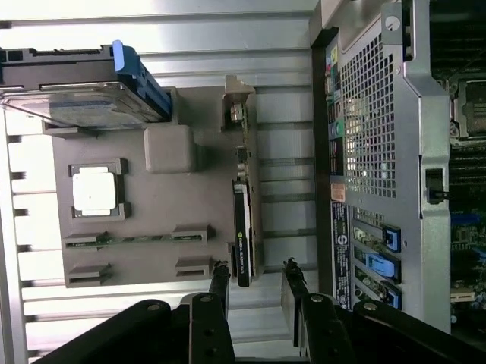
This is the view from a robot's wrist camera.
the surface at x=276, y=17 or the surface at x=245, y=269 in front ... surface at x=245, y=269
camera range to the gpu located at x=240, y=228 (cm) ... 25.0
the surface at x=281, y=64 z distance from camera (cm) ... 32.4
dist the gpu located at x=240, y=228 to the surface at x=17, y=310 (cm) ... 28.3
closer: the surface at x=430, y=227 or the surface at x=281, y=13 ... surface at x=430, y=227
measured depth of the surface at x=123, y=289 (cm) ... 33.1
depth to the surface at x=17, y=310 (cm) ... 33.0
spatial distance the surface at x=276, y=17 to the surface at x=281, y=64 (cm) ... 5.1
